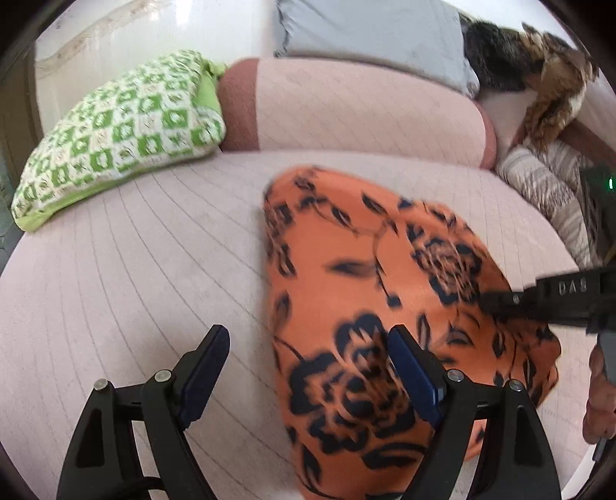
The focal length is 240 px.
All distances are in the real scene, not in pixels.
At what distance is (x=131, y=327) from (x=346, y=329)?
0.579 ft

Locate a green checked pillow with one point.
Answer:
[115,130]

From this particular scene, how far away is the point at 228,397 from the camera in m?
0.136

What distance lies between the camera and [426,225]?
186 mm

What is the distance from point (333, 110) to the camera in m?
0.410

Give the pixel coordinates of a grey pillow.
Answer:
[373,34]

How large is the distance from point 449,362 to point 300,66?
0.567 metres

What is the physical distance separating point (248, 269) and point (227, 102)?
400mm

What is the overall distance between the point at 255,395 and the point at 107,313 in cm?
16.0

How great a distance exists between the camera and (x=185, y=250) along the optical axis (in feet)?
0.734

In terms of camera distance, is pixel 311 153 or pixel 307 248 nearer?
pixel 307 248

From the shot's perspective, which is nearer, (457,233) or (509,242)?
(457,233)

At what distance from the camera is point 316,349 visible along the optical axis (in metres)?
0.116

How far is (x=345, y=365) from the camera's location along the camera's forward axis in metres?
0.110

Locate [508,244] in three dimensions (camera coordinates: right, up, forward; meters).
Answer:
(0.318, 0.032, 0.271)

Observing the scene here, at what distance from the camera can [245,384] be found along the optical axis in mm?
144

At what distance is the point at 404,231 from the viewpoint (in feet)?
0.576

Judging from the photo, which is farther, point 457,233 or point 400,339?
point 457,233

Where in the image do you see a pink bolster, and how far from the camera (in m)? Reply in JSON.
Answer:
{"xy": [366, 112], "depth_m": 0.418}

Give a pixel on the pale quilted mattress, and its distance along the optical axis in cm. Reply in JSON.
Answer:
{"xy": [134, 277], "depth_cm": 19.2}

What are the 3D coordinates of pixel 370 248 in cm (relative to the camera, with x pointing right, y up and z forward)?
(4.3, 1.1, 15.6)
